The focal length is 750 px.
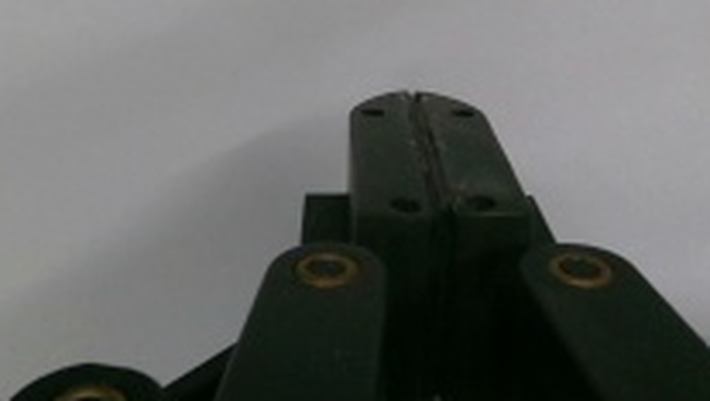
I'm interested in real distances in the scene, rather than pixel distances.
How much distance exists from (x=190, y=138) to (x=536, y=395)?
0.258 ft

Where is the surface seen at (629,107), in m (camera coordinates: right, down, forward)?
(0.050, -0.017, 0.134)

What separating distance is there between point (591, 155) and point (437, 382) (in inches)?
2.48

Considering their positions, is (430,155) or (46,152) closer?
(430,155)

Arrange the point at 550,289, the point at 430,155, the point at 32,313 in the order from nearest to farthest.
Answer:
the point at 550,289 → the point at 430,155 → the point at 32,313

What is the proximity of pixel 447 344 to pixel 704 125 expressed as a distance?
7.9 cm

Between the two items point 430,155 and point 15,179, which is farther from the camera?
point 15,179

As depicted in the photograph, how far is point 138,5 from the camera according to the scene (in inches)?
5.33

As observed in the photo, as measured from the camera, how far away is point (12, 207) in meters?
0.126

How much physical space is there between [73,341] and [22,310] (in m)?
0.010

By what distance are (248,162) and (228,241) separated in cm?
1.4

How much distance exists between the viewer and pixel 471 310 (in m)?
0.083

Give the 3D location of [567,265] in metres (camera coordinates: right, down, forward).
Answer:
(0.022, 0.007, 0.078)

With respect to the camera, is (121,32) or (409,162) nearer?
(409,162)

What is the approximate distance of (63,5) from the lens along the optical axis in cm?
13.5

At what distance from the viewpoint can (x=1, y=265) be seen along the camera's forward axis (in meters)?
0.124

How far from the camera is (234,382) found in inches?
2.41

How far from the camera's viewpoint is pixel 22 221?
12.6 centimetres

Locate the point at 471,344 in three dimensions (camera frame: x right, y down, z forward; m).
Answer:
(0.013, 0.016, 0.084)

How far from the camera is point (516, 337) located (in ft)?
0.257

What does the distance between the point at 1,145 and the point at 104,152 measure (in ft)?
0.058

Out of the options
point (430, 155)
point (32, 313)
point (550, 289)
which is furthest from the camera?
point (32, 313)

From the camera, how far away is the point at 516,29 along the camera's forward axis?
0.137 meters
